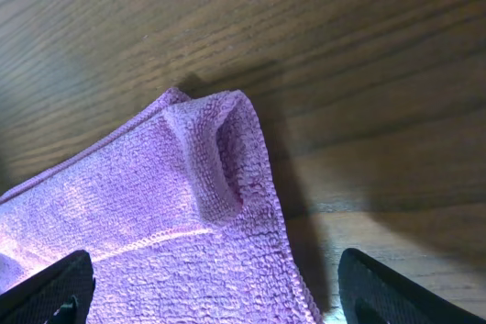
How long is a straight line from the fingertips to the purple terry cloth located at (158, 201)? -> The purple terry cloth located at (158, 201) lies roughly 58 mm from the fingertips.
